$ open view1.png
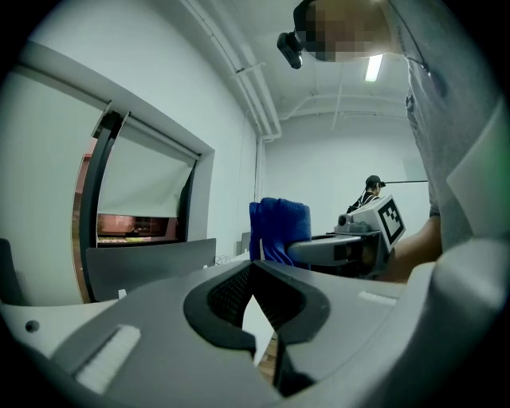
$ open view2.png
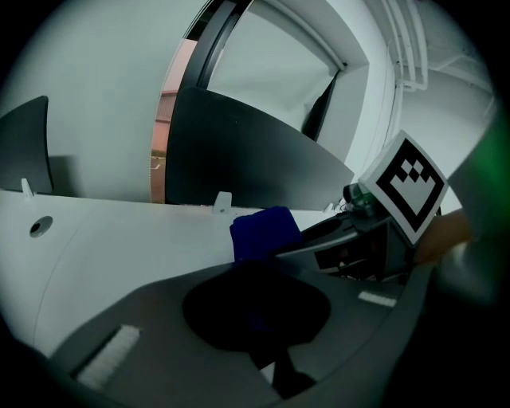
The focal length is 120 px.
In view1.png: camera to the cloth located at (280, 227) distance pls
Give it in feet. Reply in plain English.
The z-distance from the camera to the cloth located at (280, 227) is 0.5 ft.
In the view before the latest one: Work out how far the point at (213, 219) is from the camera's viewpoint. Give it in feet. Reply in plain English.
The point at (213, 219) lies at roughly 3.3 ft from the camera.
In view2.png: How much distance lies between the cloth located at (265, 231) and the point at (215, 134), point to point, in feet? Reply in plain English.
Going straight from the cloth located at (265, 231) to the point at (215, 134) covers 0.6 ft.
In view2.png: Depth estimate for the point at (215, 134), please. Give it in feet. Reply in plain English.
Along the camera's viewing axis, the point at (215, 134) is 0.7 ft out.
